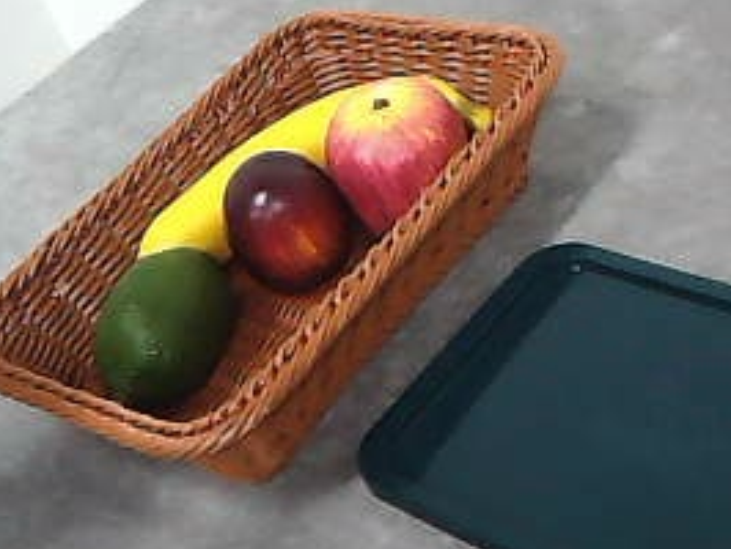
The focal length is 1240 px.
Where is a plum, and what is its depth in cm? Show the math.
Pixel: (284, 218)
Endpoints: (243, 266), (328, 180)
Size in pixels = sqrt((328 - 243)^2 + (266 - 180)^2) = 121 px
True size ≈ 5.9 cm
Distance from the camera = focal length * true size / size in pixels = 1240 * 5.9 / 121 = 60.5 cm
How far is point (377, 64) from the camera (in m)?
0.696
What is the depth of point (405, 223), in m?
0.548
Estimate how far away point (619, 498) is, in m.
0.488
